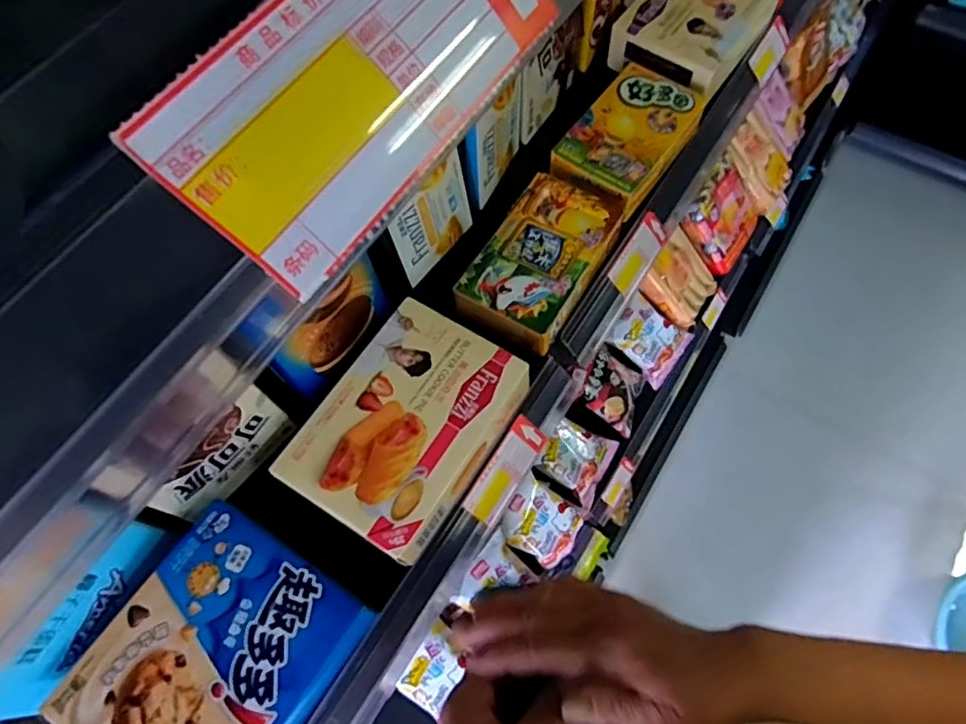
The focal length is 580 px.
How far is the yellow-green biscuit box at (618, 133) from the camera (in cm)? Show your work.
Edge pixels: (551, 173), (705, 100)
Actual span ≈ 16.9 cm
Span in pixels = √((705 − 551)² + (173 − 100)²) = 170 px
Depth = focal length × actual span / span in pixels = 580 × 16.9 / 170 = 57.7 cm
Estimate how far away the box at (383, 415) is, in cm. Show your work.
Edge pixels: (472, 331), (339, 522)
Actual span ≈ 18.2 cm
Span in pixels = √((472 − 339)² + (522 − 331)²) = 233 px
Depth = focal length × actual span / span in pixels = 580 × 18.2 / 233 = 45.3 cm
